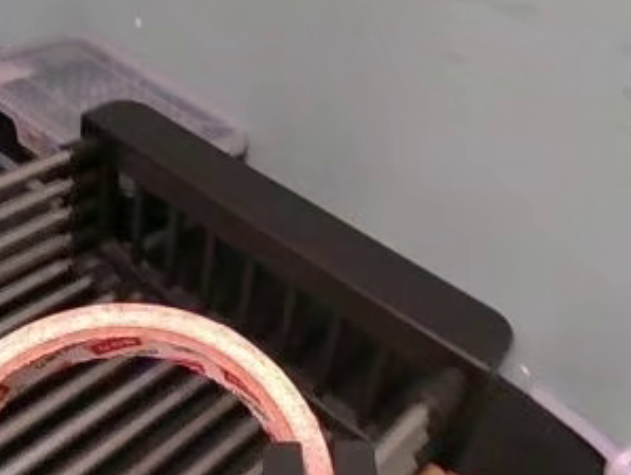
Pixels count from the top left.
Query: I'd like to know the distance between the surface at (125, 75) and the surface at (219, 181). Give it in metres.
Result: 0.184
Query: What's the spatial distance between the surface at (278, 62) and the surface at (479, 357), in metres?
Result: 0.212
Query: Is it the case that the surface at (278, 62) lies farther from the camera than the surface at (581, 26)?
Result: Yes
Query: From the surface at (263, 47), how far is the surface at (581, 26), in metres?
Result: 0.177
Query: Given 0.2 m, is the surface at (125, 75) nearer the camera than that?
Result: No
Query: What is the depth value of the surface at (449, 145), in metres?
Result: 0.384
